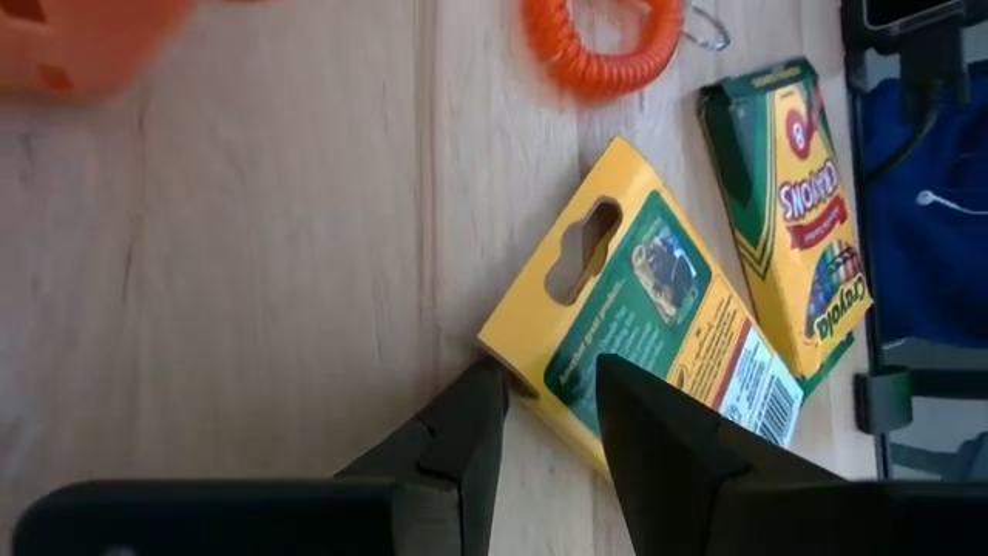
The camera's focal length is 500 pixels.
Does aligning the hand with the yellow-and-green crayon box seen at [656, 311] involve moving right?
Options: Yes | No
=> Yes
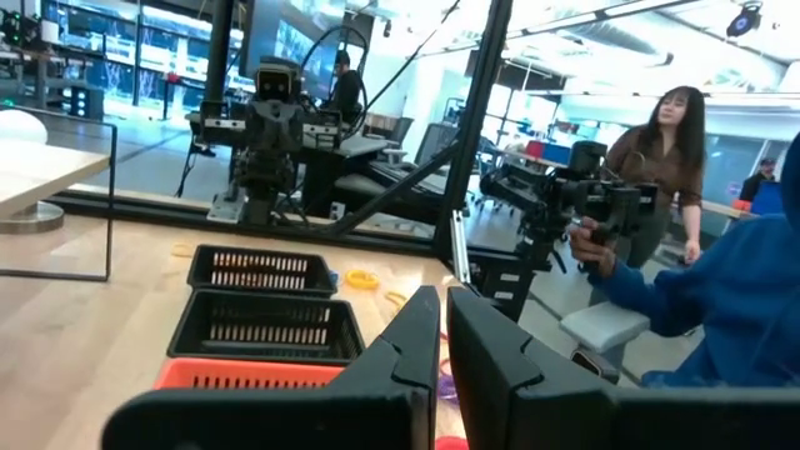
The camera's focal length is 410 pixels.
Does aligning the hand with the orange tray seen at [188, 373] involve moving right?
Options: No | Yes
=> No
